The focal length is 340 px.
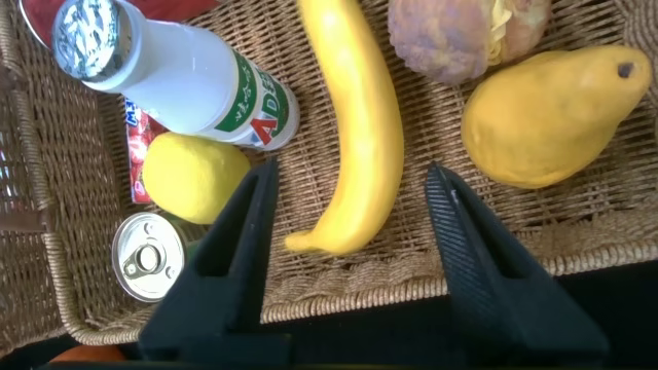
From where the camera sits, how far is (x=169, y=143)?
216mm

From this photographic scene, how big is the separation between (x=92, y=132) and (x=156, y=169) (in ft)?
0.380

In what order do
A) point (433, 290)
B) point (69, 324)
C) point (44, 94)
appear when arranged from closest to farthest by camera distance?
point (433, 290), point (69, 324), point (44, 94)

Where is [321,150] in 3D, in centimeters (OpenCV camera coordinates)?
(-0.4, -2.8, 24.7)

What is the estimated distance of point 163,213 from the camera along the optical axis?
24.1cm

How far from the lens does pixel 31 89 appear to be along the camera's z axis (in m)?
0.245

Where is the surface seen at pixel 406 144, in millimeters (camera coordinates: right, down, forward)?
(55, -31, 231)

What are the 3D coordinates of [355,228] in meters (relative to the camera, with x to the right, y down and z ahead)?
(0.018, 0.024, 0.205)

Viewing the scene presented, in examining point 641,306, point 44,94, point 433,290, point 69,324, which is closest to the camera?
point 433,290

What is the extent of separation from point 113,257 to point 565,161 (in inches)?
11.48

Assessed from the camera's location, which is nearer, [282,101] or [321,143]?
[282,101]

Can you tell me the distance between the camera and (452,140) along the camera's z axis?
22.3 centimetres

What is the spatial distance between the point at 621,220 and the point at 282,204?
0.693 feet

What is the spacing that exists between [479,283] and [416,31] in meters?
0.145

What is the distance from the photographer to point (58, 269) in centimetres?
23.6

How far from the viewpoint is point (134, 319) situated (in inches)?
9.69

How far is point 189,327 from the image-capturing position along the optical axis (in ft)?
0.246

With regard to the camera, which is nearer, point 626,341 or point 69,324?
point 626,341

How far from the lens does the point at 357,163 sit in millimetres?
203

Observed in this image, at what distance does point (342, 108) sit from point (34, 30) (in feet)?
0.778

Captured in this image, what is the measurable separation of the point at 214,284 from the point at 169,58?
94 millimetres

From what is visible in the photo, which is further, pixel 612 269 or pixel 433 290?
pixel 612 269

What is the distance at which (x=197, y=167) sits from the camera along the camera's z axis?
0.212 meters
